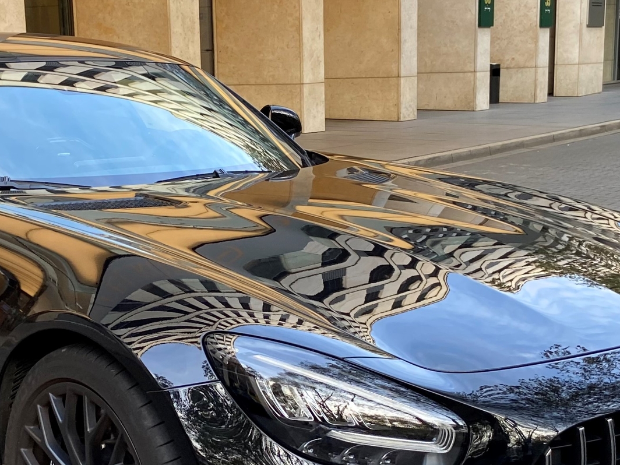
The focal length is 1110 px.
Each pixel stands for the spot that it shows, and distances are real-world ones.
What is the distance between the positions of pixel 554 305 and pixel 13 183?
1.64 m

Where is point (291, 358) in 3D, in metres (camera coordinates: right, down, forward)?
(-0.04, 0.26, 2.31)

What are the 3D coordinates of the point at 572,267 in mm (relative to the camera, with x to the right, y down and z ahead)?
(695, 93, 2994)

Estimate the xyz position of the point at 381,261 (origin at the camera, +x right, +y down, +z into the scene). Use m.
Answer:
(0.18, 0.07, 2.83)

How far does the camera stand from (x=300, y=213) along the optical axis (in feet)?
10.5

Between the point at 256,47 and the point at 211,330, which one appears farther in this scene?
the point at 256,47

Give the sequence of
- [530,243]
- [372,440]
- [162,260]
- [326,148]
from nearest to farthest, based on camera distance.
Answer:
[372,440]
[162,260]
[530,243]
[326,148]

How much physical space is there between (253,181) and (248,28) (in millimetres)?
13019

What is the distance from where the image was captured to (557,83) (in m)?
26.2

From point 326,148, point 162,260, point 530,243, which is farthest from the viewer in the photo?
point 326,148

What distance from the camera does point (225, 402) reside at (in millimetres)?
2301

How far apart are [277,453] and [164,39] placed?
11888 mm

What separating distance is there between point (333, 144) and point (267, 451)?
12.4 metres

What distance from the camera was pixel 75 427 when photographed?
2614mm

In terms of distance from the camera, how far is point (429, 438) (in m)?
2.24

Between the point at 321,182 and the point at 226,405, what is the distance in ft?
5.15

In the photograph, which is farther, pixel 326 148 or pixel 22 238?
pixel 326 148

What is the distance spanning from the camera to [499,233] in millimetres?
3221

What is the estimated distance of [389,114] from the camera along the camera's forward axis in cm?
1874

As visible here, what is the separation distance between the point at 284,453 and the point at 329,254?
717 millimetres

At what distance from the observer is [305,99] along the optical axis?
16078mm

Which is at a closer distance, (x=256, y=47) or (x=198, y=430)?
(x=198, y=430)

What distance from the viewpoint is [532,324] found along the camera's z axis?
2.60 m
